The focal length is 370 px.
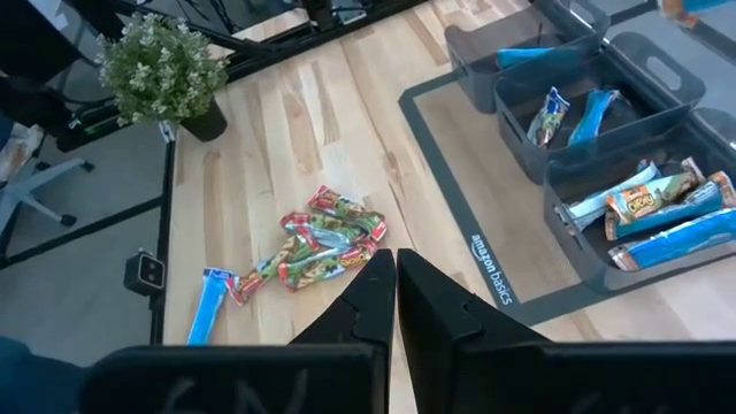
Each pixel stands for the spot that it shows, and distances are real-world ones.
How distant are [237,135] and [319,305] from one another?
383mm

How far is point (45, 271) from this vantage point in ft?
6.05

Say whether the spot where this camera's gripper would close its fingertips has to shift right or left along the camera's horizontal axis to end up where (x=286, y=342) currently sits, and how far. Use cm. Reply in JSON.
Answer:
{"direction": "left", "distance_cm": 10.7}

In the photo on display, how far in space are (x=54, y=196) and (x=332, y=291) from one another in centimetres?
244.6

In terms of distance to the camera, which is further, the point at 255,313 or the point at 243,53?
the point at 243,53

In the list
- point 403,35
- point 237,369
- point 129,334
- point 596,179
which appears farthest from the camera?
point 129,334

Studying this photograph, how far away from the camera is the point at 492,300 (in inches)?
16.56

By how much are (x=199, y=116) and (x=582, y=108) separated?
0.61 metres

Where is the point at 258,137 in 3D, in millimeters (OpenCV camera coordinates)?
(-194, -120, 677)

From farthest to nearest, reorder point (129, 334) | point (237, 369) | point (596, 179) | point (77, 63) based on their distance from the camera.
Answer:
point (77, 63) → point (129, 334) → point (596, 179) → point (237, 369)

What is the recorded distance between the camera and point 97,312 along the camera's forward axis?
1.62m

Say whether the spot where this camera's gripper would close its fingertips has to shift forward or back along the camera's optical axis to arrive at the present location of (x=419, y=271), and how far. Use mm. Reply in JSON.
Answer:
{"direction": "back", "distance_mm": 20}

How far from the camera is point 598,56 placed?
51.6 cm

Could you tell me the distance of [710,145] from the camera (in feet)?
1.33

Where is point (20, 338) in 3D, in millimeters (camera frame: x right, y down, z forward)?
(-1538, 601, 1655)

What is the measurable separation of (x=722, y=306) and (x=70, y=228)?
2.50 m

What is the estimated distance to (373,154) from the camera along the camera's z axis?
582 mm

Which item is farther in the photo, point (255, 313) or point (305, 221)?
point (305, 221)

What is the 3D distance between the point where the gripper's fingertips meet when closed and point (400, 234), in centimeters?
38.9

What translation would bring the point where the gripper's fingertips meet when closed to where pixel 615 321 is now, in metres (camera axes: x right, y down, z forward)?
(0.245, 0.101, 0.269)

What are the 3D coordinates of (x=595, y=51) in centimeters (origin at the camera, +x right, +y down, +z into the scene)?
(31.7, -21.1, 51.1)

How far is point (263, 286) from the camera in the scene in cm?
50.6

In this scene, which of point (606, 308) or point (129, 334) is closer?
point (606, 308)

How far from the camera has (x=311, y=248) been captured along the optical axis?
0.51 m

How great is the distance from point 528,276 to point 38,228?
256.2 centimetres

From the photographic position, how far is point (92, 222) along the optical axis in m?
1.95

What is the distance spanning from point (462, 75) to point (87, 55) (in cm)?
346.5
